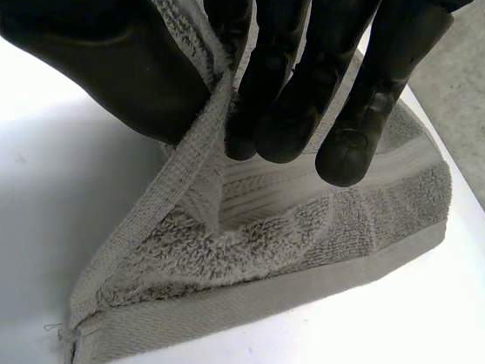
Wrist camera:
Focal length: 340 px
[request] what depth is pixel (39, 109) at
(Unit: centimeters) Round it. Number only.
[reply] 14
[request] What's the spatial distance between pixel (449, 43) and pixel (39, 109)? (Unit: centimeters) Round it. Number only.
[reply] 68
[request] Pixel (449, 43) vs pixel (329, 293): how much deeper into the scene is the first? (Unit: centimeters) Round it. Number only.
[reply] 40
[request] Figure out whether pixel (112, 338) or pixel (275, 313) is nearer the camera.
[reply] pixel (112, 338)
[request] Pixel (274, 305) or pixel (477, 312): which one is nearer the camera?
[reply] pixel (274, 305)
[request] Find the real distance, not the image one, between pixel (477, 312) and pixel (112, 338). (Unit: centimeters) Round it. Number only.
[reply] 37
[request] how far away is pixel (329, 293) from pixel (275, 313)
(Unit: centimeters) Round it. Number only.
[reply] 5
